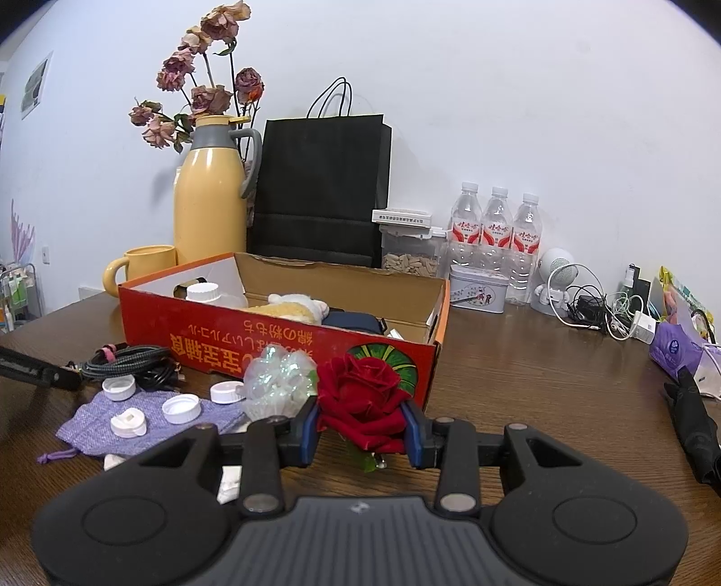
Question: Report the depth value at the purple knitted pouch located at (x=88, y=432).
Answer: Approximately 6.8 inches.

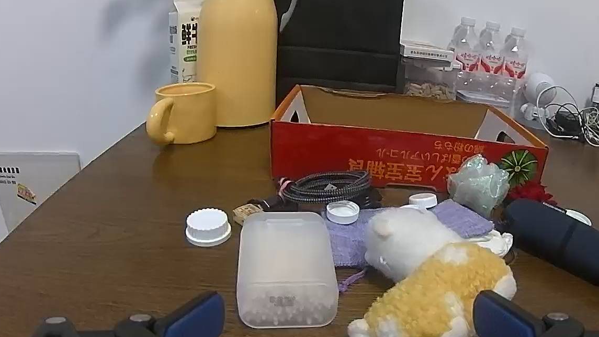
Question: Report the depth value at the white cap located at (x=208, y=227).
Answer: Approximately 12.3 inches.

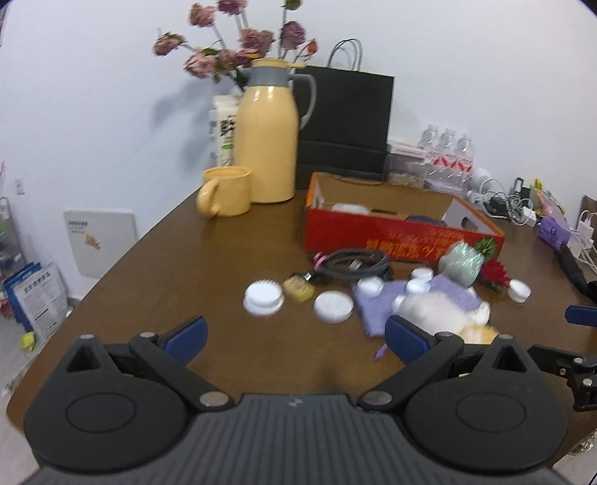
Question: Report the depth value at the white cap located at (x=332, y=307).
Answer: Approximately 11.4 inches.

